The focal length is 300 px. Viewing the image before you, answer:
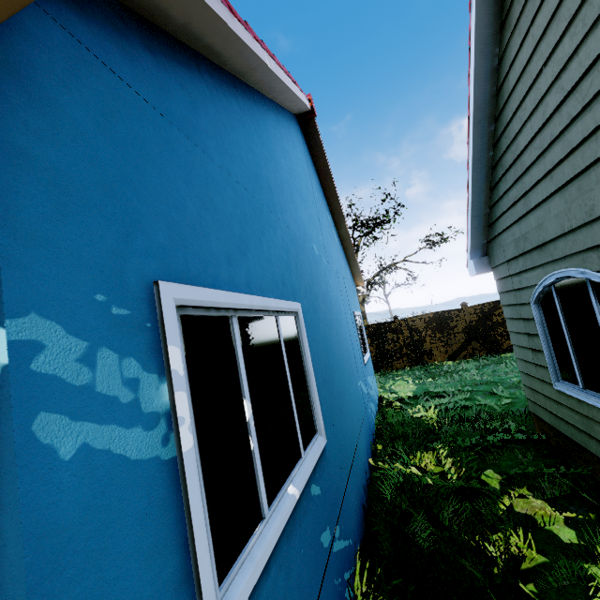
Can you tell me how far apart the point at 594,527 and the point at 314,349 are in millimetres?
3509

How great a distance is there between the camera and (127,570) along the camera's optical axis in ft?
2.86

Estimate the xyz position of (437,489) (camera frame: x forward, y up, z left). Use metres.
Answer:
(4.50, -2.85, -2.06)

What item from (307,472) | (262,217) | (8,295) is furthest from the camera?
(262,217)

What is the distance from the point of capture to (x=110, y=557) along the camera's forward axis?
0.83 m

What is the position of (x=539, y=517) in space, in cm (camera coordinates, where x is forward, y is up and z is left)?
(348, -253, -278)

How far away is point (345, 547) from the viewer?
2.90 metres

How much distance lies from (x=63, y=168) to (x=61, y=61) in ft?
1.35

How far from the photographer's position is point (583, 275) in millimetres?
3266

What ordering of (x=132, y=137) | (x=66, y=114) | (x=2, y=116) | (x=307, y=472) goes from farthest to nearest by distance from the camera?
(x=307, y=472), (x=132, y=137), (x=66, y=114), (x=2, y=116)

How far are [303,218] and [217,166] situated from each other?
7.92 feet

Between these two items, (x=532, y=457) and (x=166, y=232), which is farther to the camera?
(x=532, y=457)

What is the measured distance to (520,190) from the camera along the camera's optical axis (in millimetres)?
4211

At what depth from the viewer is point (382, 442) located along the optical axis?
6.03m

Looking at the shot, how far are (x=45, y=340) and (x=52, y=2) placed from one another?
3.87ft

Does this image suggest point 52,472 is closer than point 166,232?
Yes

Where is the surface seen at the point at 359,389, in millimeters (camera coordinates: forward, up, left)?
(6020, -1796, -1195)

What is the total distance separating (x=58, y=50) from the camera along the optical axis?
102cm

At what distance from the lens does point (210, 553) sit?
1.20 m

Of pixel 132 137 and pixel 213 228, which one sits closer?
pixel 132 137

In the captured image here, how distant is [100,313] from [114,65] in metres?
1.09

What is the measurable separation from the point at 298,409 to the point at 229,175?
1.93 metres

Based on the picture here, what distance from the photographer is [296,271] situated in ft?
11.0
